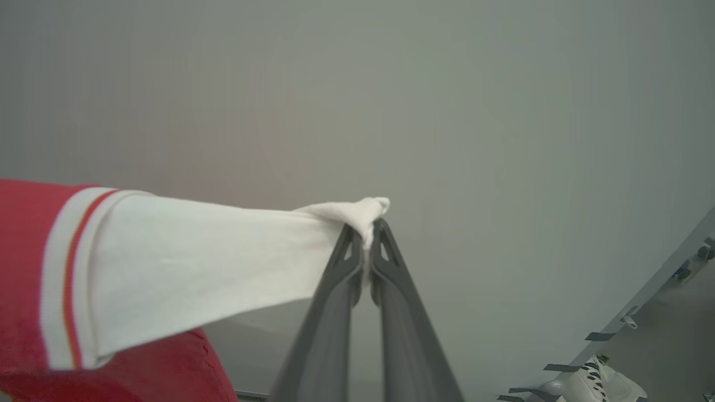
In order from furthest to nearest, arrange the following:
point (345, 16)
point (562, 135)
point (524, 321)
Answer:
point (524, 321)
point (562, 135)
point (345, 16)

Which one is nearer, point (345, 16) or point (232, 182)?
point (345, 16)

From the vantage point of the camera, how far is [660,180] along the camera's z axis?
25.4 centimetres

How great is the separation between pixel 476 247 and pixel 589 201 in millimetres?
119

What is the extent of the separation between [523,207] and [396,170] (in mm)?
139

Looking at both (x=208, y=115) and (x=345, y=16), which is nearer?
(x=345, y=16)

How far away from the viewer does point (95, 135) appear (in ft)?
0.823

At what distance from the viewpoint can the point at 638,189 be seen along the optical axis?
26.1cm

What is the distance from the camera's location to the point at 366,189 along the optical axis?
0.898 ft

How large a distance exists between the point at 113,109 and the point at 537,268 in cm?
47.2

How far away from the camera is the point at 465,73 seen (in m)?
0.214

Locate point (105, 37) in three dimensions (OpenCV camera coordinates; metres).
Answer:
(-0.198, -0.129, 0.206)

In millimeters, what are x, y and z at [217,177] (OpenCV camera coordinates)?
(-138, -22, 271)

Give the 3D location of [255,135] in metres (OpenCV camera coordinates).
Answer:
(-0.091, -0.057, 0.247)

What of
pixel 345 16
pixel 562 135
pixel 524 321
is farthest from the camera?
pixel 524 321

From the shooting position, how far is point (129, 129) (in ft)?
0.811

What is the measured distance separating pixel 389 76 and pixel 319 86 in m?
0.057

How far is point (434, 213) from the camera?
287mm

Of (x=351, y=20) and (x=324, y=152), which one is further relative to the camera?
(x=324, y=152)

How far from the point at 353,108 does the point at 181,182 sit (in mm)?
191

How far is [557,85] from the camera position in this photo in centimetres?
21.5

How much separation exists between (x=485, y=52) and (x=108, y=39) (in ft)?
0.969

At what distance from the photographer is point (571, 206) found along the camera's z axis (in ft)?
0.904
